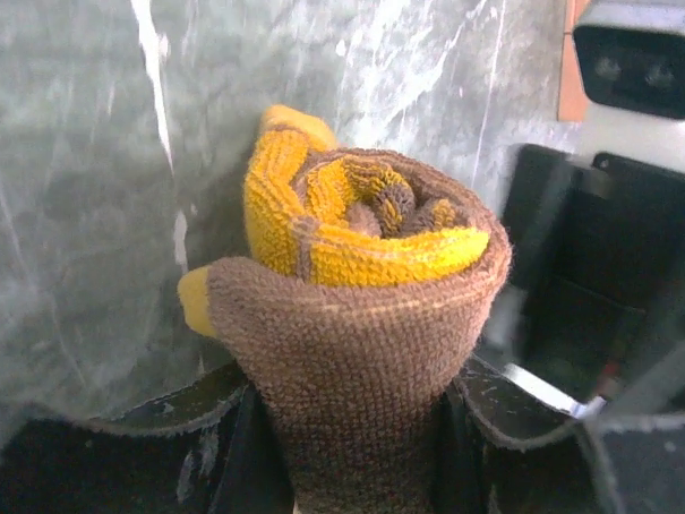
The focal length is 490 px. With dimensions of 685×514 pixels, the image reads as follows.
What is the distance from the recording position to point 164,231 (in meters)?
0.125

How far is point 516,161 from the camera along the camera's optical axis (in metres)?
0.191

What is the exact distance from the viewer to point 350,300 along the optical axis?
0.083m

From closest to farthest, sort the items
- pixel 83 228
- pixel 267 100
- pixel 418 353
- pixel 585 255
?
pixel 418 353
pixel 83 228
pixel 267 100
pixel 585 255

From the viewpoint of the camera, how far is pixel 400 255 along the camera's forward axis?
0.088 metres

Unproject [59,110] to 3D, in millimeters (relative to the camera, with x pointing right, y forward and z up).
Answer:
(-56, 103, 29)

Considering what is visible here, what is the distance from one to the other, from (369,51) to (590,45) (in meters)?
0.077

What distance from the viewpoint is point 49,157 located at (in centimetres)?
10.3

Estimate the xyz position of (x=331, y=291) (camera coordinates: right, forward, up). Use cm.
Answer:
(-0.2, 8.6, -0.6)

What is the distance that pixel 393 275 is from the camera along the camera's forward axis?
87 mm

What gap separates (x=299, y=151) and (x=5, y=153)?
0.190 ft

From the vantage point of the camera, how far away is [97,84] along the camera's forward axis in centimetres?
10.8

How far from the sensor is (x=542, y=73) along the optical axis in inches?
12.79

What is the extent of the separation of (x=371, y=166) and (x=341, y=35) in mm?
70

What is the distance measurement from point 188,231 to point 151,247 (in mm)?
11

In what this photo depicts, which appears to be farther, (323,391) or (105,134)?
(105,134)

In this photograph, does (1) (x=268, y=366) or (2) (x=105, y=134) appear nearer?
(1) (x=268, y=366)

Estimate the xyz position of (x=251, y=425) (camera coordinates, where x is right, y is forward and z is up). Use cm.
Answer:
(-1.4, 8.0, -2.7)

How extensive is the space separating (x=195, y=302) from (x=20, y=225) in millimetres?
39

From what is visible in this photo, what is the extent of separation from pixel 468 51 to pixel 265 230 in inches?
7.29

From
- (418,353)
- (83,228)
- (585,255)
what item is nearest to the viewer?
(418,353)

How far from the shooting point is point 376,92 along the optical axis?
0.183 metres

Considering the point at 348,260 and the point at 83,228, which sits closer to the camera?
the point at 348,260
